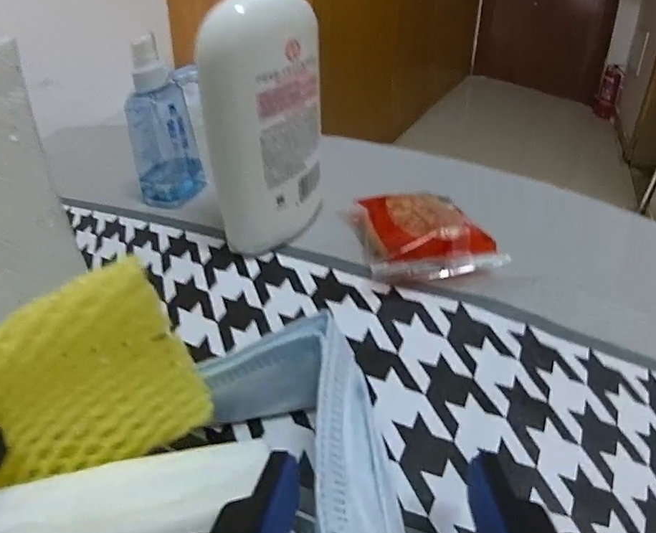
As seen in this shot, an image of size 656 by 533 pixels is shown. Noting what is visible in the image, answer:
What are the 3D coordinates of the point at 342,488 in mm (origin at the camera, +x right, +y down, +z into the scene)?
(3, 63, 114)

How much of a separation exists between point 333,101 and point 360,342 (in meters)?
1.391

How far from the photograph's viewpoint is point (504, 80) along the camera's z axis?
3186mm

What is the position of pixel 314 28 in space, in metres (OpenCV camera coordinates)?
(-0.011, -0.128, 0.210)

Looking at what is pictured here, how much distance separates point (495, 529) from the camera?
77mm

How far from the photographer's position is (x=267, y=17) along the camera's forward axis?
7.09 inches

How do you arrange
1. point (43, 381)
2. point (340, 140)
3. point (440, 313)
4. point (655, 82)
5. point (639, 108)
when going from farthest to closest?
point (639, 108), point (655, 82), point (340, 140), point (440, 313), point (43, 381)

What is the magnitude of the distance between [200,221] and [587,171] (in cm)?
226.9

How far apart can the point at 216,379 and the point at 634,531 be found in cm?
17.5

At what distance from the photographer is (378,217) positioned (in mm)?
246

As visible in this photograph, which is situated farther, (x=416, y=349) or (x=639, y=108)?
(x=639, y=108)

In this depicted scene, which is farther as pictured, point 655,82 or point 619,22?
point 619,22

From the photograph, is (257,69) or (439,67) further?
(439,67)

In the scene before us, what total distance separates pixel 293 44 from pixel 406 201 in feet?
0.368

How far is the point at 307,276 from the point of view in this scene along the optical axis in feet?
0.782

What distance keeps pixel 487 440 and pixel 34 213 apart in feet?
0.793

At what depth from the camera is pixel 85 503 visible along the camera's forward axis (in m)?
0.107

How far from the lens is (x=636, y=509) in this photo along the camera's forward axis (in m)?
0.123

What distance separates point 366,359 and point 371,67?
167.5cm

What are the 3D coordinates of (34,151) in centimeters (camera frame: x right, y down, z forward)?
(-14.8, -6.5, 18.0)

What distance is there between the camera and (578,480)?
0.137 metres

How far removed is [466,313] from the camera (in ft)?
0.691

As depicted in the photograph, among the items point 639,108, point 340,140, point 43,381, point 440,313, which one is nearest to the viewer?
point 43,381
